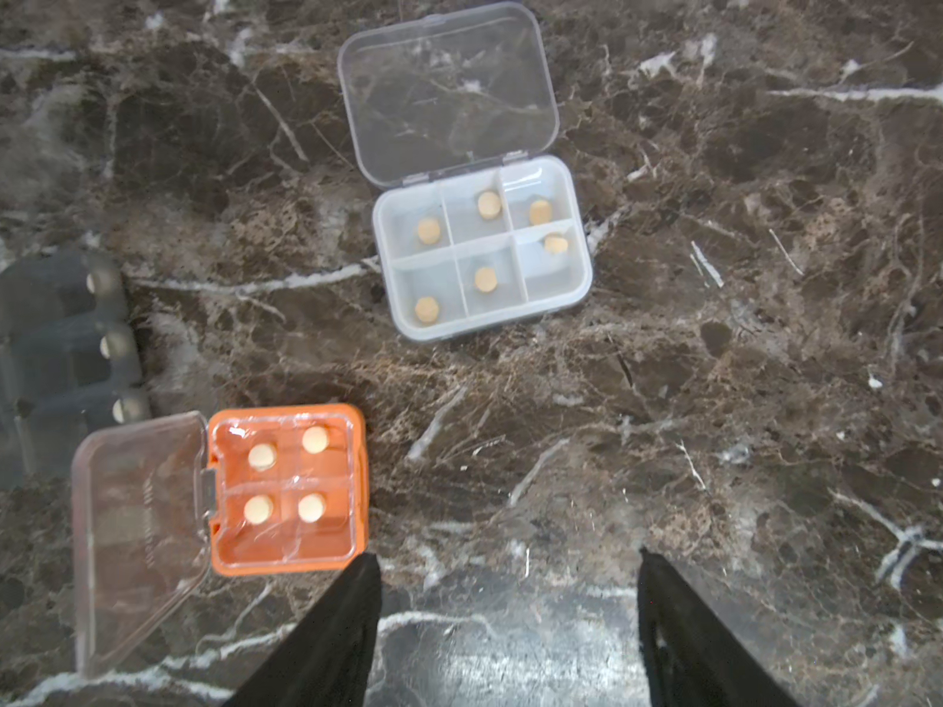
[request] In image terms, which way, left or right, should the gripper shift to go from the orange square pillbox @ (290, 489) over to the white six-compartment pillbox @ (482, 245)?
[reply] right
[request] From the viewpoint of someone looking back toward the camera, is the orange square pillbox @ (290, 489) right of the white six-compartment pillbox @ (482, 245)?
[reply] yes
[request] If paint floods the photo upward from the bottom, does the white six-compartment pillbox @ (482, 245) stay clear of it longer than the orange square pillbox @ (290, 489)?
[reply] yes
